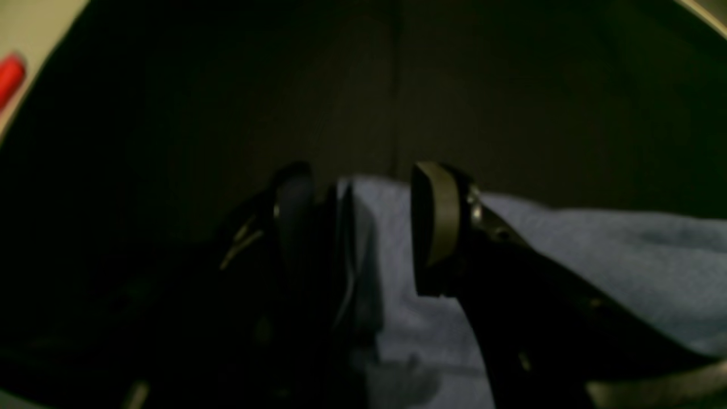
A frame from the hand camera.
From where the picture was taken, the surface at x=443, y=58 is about 25.6 cm away.
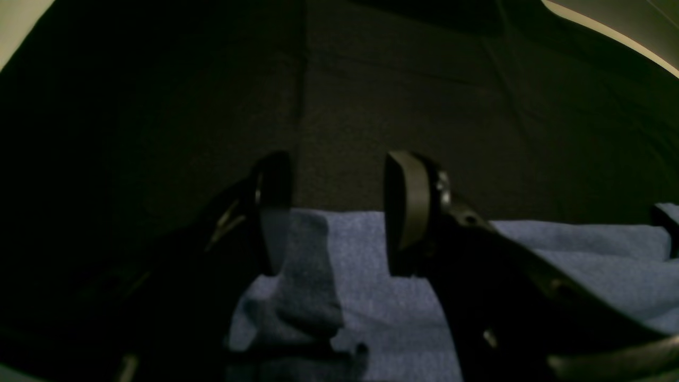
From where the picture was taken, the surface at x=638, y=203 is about 28.2 cm away.
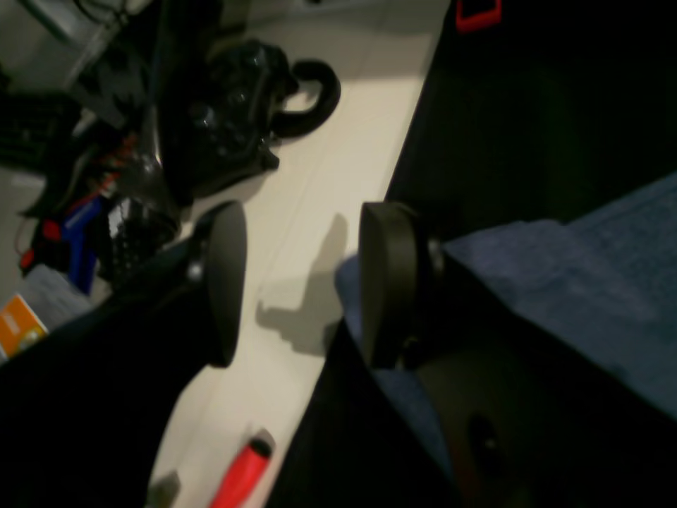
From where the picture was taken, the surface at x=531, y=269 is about 18.0 cm away.
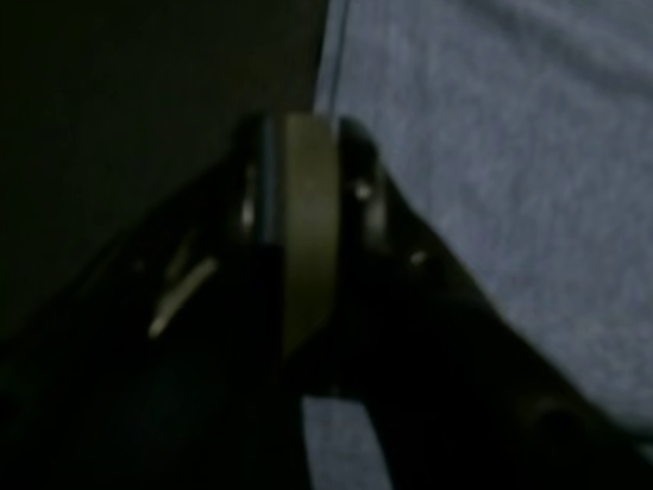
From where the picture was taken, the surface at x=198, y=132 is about 20.1 cm away.
